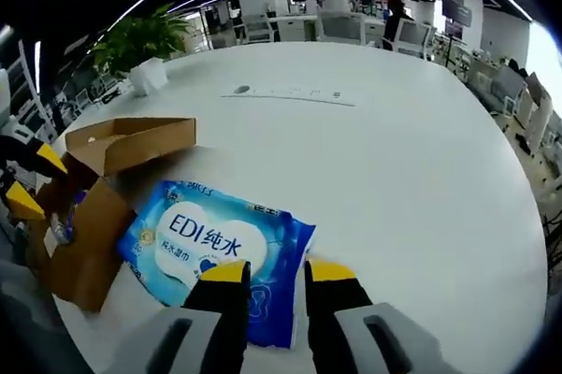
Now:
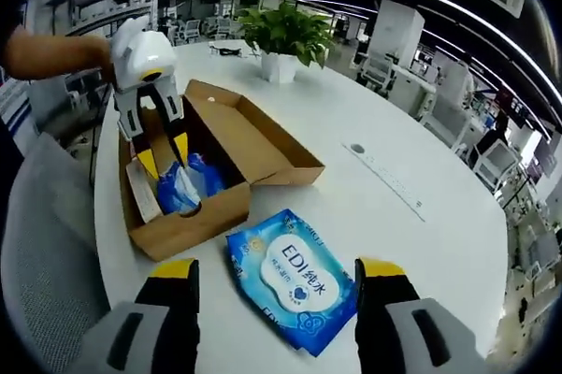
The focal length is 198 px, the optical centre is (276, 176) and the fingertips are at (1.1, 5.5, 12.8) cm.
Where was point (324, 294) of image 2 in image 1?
[241, 251]
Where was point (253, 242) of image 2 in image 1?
[143, 236]
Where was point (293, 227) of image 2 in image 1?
[177, 196]
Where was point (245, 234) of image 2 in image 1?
[130, 232]
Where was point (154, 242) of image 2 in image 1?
[71, 290]
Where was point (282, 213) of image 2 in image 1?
[161, 188]
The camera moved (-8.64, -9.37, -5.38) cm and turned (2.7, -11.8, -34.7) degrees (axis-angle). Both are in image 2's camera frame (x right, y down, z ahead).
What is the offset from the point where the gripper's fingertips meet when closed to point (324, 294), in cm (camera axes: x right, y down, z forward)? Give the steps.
In image 1: (241, 251)
Lens distortion: too large to triangulate
Estimated depth ≈ 20.2 cm
Right of the camera ≈ 5.7 cm
Down from the camera ≈ 14.2 cm
From the fingertips = (right, down, depth) - fingertips = (5.7, 14.2, 20.2) - (1.1, 5.5, 12.8) = (4.6, 8.7, 7.4) cm
Between the fingers? no
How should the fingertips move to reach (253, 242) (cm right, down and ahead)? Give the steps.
In image 1: (143, 236)
Lens distortion: too large to triangulate
Estimated depth ≈ 23.9 cm
Right of the camera ≈ -2.9 cm
Down from the camera ≈ 8.4 cm
From the fingertips = (right, down, depth) - fingertips = (-2.9, 8.4, 23.9) - (1.1, 5.5, 12.8) = (-4.0, 2.9, 11.1) cm
Between the fingers? no
